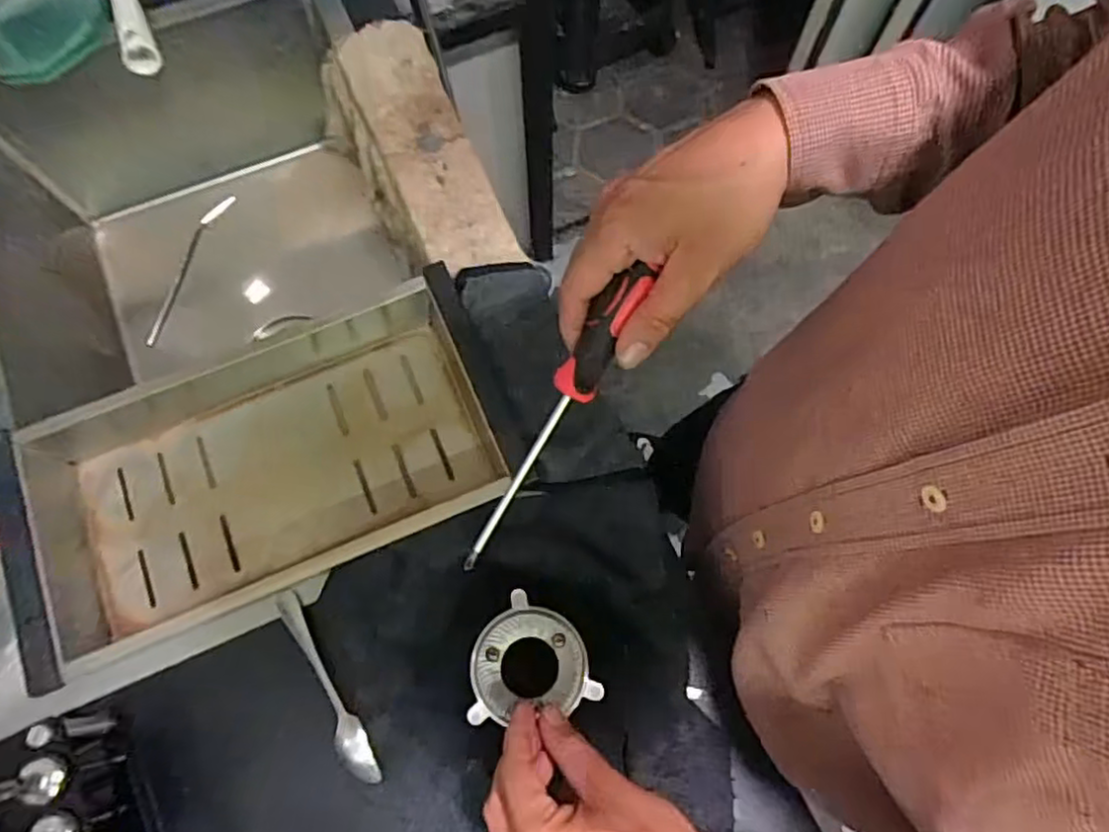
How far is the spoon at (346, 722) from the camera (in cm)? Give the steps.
Edge pixels: (287, 590), (370, 784)
True span parallel to the image plane ≈ 14.7 cm
Span in the image = √((370 − 287)² + (784 − 590)²) = 211 px
Focal length ≈ 680 px
Depth = focal length × true span ÷ span in the image = 680 × 14.7 ÷ 211 = 47.4 cm
